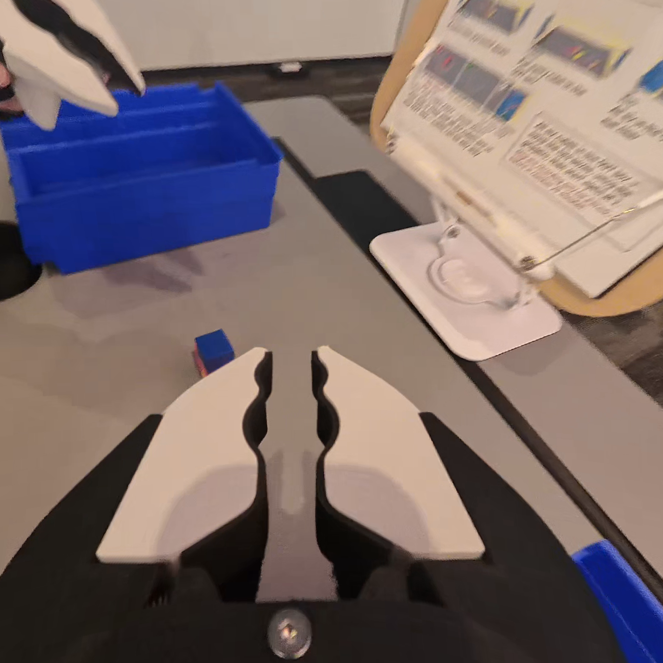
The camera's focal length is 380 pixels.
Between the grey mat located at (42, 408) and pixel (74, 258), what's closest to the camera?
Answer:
The grey mat located at (42, 408)
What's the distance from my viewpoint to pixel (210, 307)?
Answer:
16.7 in
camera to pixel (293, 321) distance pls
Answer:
17.0 in
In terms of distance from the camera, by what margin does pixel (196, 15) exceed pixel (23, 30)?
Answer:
88.3 in
